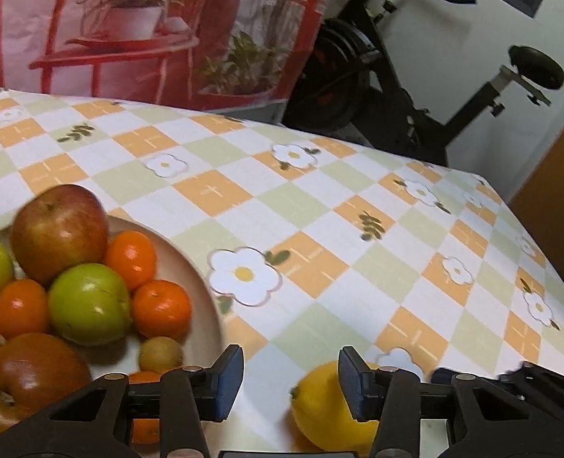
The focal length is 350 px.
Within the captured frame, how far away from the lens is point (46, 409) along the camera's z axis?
0.208ft

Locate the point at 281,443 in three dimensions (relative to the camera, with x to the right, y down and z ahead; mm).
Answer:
(-1, 121, 175)

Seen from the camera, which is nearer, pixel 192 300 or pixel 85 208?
pixel 85 208

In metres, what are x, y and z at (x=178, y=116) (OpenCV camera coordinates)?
(-0.130, -0.145, 0.421)

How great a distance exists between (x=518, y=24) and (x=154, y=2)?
125.9 centimetres

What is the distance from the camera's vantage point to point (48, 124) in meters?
0.337

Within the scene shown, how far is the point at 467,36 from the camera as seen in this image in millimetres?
1132

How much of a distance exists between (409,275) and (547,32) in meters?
1.338

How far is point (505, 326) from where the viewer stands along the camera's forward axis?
0.305 m

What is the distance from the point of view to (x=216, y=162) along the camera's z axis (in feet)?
1.183

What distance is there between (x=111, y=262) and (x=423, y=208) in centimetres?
36.2

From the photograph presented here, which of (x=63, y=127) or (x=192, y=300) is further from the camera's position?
(x=63, y=127)

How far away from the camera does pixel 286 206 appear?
0.340m

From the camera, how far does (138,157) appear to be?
0.332m

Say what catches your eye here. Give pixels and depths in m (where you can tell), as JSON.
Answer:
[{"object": "lemon", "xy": [320, 412], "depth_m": 0.154}, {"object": "exercise bike", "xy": [391, 92]}]

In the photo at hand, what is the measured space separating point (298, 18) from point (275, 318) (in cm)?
113.2

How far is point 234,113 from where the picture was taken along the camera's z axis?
117.9cm

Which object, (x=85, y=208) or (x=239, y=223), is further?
(x=239, y=223)
